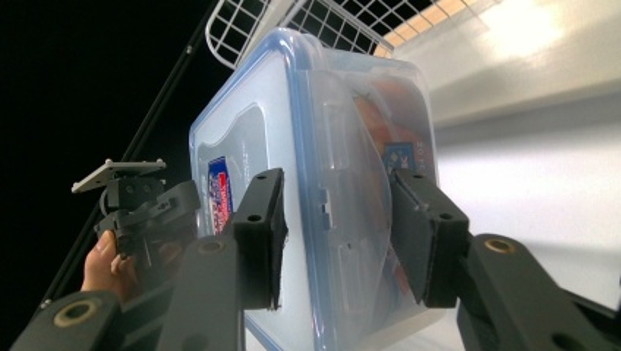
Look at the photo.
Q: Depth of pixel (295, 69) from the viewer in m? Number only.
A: 0.096
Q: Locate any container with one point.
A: (322, 146)
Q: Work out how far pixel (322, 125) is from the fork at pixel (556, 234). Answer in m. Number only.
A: No fork in view
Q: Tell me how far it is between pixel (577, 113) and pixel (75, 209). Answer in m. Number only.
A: 1.277
